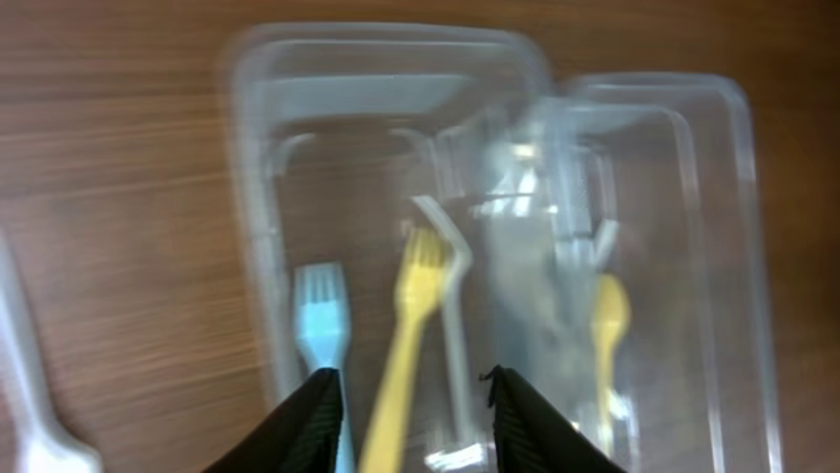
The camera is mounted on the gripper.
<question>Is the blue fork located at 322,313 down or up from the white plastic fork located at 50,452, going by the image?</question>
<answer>up</answer>
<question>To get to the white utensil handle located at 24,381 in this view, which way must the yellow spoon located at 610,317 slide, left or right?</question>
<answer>left</answer>
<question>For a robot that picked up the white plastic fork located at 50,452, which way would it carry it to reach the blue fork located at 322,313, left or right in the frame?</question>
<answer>right</answer>
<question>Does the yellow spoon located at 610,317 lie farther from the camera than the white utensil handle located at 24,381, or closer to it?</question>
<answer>farther</answer>
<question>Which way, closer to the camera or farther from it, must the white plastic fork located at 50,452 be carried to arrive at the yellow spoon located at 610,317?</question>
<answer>farther</answer>
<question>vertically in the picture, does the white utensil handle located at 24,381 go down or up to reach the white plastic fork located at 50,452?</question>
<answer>down</answer>
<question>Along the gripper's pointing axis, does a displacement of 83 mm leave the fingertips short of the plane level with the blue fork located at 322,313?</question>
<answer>yep</answer>
